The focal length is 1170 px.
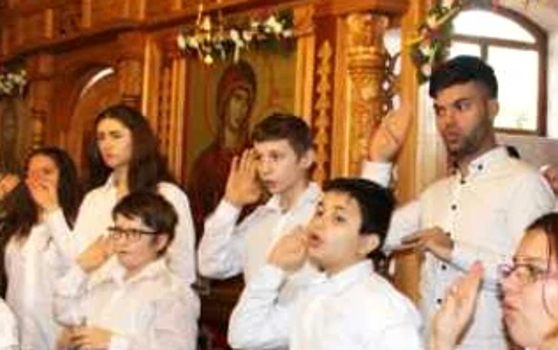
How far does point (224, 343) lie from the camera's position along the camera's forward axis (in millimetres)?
7251

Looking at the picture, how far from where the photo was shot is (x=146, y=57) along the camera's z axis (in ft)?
28.1

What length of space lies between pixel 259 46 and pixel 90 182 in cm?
192

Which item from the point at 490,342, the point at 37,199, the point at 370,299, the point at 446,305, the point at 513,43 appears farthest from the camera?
the point at 513,43

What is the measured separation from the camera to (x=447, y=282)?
13.8 ft

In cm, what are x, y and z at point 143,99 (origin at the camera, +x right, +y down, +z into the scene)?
(-97, -54, 856)

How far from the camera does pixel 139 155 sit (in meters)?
5.21

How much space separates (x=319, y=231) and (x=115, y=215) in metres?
1.13

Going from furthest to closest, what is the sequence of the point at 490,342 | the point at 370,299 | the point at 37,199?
the point at 37,199
the point at 490,342
the point at 370,299

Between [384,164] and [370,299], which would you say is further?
[384,164]

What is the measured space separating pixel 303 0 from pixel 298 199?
2.82 meters

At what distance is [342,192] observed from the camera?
345cm

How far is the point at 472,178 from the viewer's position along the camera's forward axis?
164 inches

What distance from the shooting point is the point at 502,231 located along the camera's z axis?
405cm

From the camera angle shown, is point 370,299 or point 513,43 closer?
point 370,299

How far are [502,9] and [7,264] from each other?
371 cm

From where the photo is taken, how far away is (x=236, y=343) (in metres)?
3.77

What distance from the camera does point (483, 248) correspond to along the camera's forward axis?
13.3ft

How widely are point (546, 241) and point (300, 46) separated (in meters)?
4.85

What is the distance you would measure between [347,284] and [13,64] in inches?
310

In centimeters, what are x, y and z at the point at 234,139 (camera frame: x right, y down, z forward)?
(-29, -23, 772)

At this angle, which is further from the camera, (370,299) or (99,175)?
(99,175)

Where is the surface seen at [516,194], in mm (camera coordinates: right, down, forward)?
(833, 67, 4042)
